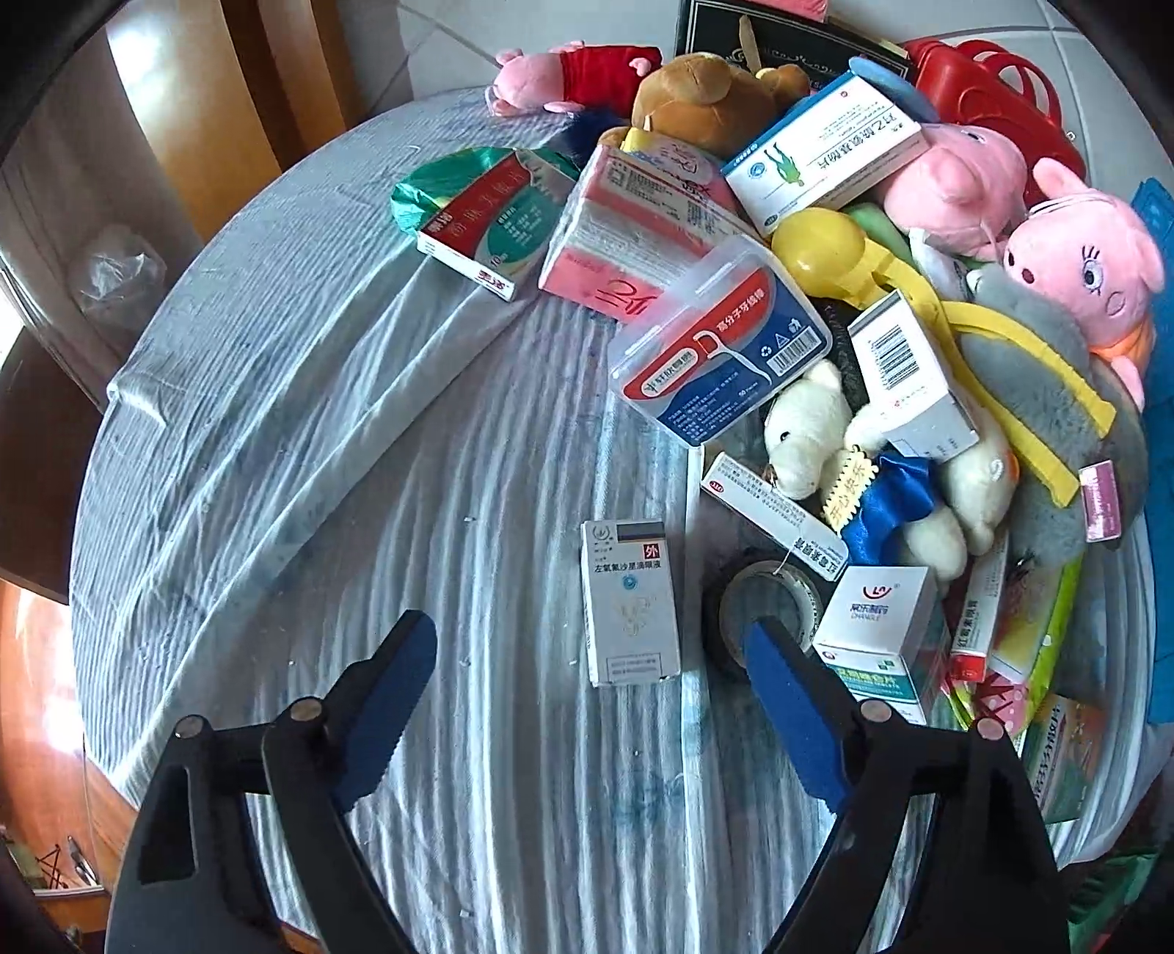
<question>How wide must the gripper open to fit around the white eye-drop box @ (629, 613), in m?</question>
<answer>Around 0.034 metres.</answer>
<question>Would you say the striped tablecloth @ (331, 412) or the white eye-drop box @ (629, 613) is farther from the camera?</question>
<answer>The striped tablecloth.</answer>
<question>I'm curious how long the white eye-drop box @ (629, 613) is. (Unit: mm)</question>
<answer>Around 63 millimetres.</answer>
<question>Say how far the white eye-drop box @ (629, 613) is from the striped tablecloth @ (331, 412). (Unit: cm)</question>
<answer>Around 19.2 centimetres.</answer>
